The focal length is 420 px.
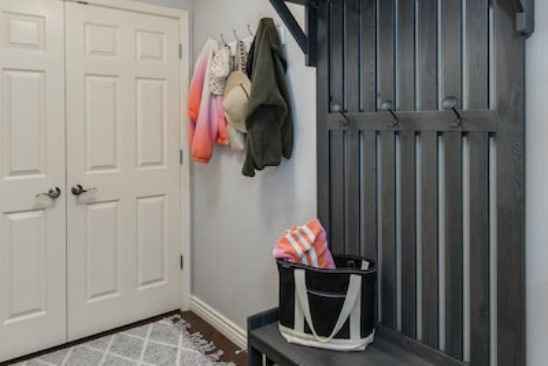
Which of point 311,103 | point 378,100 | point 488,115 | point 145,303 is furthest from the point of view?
point 145,303

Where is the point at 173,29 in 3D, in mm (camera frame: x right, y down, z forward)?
(-682, -1036, 2681)

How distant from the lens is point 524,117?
129 centimetres

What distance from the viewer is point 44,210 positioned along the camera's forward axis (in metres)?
2.30

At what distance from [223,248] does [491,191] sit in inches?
64.4

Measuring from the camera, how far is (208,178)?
8.93 ft

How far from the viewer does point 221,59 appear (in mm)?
2238

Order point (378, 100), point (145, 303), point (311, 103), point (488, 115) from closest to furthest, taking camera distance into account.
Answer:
point (488, 115), point (378, 100), point (311, 103), point (145, 303)

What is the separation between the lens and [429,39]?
147 centimetres

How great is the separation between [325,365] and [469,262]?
1.89 ft

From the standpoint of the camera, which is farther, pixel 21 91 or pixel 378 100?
pixel 21 91

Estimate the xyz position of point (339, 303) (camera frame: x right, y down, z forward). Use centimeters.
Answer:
(22, 41, 155)

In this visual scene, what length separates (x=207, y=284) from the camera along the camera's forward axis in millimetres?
2813

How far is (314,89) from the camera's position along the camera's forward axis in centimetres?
193

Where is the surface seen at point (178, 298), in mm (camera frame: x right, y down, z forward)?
(-672, 789, 2949)

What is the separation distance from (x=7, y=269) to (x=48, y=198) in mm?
433

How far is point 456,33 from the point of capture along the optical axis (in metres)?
1.39

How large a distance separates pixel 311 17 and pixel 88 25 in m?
1.39

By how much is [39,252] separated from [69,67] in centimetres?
108

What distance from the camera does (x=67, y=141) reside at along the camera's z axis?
2.33 meters

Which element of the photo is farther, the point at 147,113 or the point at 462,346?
the point at 147,113

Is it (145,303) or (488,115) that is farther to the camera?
(145,303)

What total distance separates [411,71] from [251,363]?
1.26m
